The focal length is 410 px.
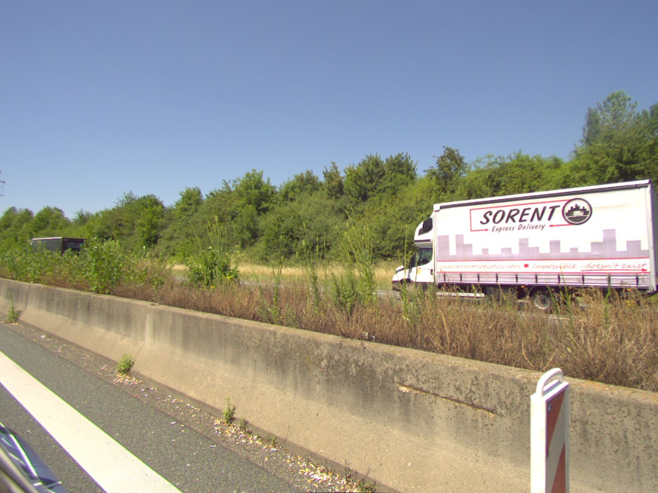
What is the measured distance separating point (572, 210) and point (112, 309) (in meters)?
12.1

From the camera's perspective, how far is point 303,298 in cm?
546

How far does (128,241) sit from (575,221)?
62575 millimetres

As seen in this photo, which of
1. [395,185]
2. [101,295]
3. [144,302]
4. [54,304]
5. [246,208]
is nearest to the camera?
[144,302]

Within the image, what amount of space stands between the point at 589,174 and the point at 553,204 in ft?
50.8

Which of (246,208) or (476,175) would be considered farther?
(246,208)

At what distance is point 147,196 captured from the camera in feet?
228

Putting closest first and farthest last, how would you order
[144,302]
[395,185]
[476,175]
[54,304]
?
1. [144,302]
2. [54,304]
3. [476,175]
4. [395,185]

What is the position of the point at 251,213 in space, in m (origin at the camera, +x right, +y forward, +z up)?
(-8.13, 43.33, 3.36)

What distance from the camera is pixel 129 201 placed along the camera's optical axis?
71.2 metres

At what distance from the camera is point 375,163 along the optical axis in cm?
3613

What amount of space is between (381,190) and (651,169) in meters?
17.3

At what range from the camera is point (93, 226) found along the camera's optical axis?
81517 mm

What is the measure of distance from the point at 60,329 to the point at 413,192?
85.0 ft

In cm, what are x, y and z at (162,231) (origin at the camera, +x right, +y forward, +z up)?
(-2437, 6128, 208)

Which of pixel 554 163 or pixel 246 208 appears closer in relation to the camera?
pixel 554 163

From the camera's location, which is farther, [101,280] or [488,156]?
[488,156]

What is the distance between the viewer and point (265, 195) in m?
48.7

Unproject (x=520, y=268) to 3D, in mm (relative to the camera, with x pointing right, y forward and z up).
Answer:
(6161, 12966, -696)

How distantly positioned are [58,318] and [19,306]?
2818 mm

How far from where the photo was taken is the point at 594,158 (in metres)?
22.5

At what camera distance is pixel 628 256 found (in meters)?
11.0

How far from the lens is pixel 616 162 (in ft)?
73.8
